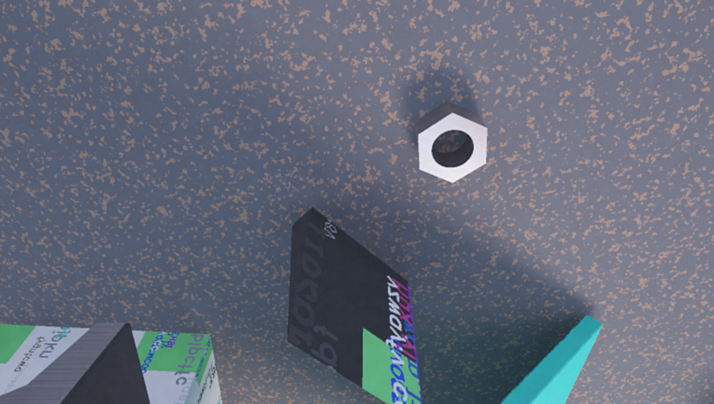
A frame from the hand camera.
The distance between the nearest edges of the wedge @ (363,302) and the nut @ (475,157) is 3.8cm.
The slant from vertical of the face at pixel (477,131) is 90°.
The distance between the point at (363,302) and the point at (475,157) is 5.5cm.
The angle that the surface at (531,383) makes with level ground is 90°.
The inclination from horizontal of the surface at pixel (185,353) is 90°.
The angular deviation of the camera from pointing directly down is 32°.
